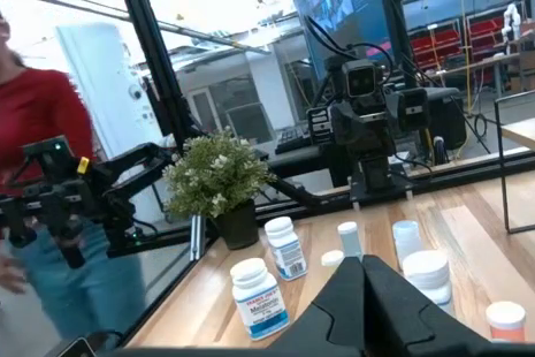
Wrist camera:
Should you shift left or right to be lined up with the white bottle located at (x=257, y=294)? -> left
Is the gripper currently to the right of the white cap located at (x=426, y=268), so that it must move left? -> no
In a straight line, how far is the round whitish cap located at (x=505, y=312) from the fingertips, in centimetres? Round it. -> ~22 centimetres
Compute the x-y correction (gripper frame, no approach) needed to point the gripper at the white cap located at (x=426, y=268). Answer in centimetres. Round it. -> right 8 centimetres; down 10 centimetres
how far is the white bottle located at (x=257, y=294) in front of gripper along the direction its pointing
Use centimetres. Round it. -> ~26 centimetres
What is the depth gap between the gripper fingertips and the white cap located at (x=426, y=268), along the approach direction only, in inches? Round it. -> ~7 inches
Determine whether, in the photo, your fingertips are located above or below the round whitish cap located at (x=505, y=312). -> above
